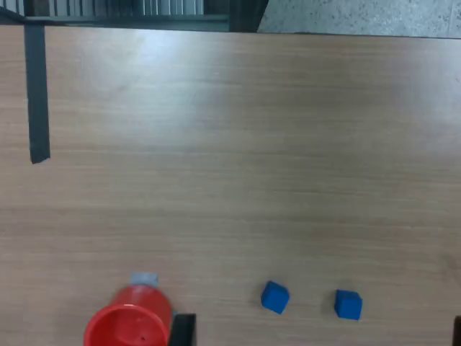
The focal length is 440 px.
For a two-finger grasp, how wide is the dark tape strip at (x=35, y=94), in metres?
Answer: 0.024 metres
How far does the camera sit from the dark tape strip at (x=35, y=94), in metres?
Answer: 0.513 metres
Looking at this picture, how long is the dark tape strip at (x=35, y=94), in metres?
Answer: 0.156 metres
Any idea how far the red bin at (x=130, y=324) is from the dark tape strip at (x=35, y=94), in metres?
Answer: 0.300 metres
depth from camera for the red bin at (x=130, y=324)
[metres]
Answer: 0.552 metres
